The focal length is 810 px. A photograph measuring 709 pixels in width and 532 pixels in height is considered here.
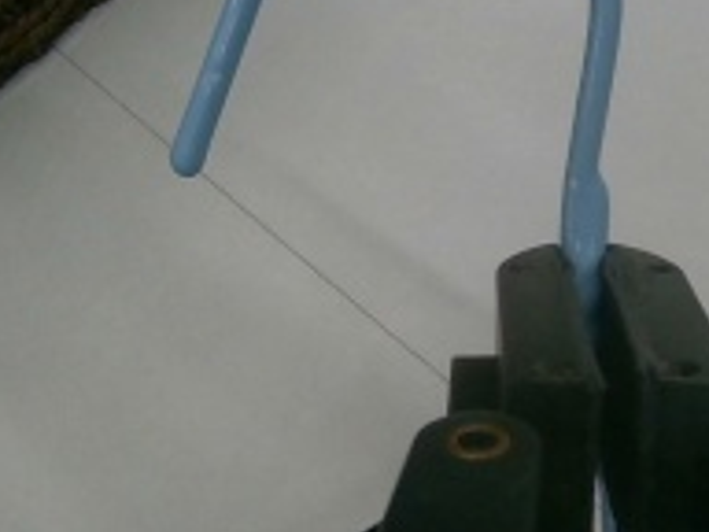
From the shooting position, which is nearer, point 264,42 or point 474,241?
point 474,241

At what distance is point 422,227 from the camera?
0.199 meters

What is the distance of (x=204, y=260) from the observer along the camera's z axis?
21.2 cm

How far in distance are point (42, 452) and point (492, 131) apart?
0.435 ft

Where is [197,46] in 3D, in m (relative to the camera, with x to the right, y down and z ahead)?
(-0.043, -0.063, 0.242)

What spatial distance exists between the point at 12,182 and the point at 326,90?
0.089 m

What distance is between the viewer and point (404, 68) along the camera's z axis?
220 millimetres

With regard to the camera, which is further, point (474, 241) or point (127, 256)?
point (127, 256)

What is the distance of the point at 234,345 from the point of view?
0.200 m

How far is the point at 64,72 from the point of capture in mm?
251

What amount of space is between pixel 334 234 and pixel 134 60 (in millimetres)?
87

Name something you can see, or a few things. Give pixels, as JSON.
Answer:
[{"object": "hanger", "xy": [596, 75]}]

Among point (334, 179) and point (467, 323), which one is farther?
point (334, 179)

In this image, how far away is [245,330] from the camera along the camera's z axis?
20.1 centimetres

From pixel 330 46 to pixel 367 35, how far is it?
1.1 centimetres

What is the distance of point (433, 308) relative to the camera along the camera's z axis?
19.0 centimetres

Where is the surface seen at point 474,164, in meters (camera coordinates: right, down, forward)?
(0.031, -0.026, 0.202)

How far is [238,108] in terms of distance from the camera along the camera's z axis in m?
0.230
